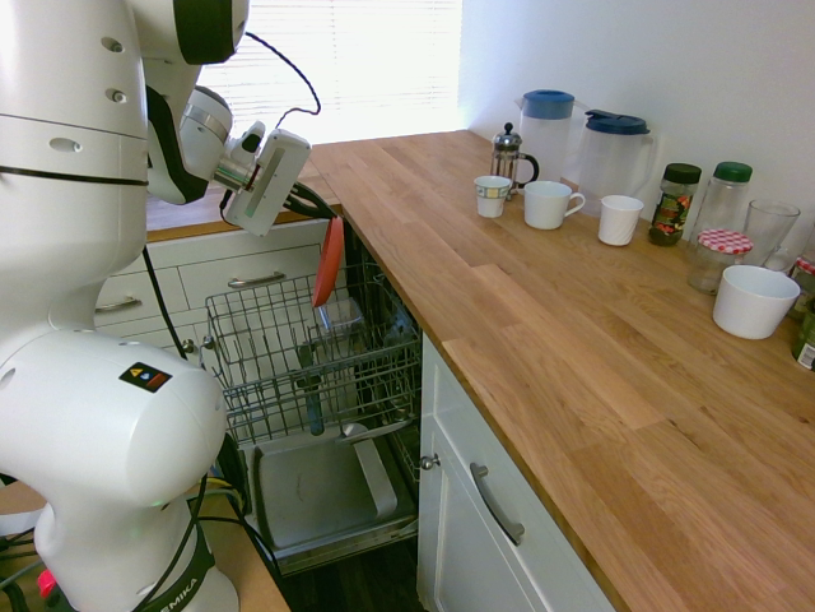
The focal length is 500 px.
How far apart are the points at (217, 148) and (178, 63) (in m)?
0.211
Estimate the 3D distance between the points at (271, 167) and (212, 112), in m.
0.158
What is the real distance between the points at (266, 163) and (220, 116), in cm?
13.7
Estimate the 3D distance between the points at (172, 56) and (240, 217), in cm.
39.8
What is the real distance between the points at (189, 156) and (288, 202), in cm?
22.9
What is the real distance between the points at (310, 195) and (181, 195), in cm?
25.1
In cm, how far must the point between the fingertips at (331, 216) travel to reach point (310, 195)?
6.2
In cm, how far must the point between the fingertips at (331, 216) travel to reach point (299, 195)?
7.5
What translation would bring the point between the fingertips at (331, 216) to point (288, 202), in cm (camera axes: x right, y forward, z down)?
-7.4, -4.3, -1.8
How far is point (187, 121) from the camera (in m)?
0.721
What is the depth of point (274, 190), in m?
0.901
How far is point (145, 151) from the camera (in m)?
0.645
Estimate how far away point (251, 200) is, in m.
0.906
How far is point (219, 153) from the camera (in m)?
0.764
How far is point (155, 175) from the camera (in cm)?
69.5
